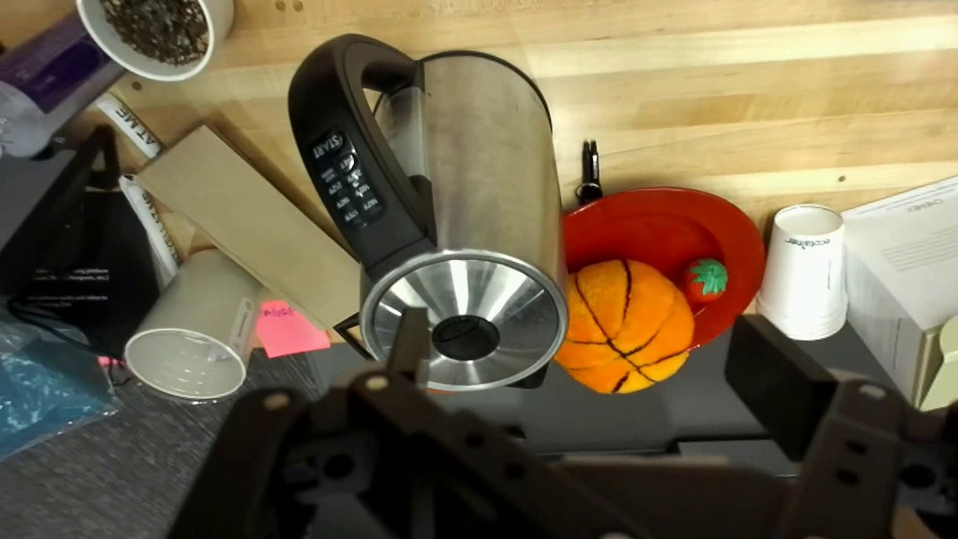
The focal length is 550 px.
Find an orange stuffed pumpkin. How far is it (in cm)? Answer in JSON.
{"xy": [621, 323], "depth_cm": 50.2}
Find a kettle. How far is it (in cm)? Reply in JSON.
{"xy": [490, 165], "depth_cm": 32.0}
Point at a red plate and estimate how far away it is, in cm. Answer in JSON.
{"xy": [651, 218], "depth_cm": 53.3}
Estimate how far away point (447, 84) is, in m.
0.389
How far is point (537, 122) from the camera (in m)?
0.391
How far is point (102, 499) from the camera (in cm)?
259.8
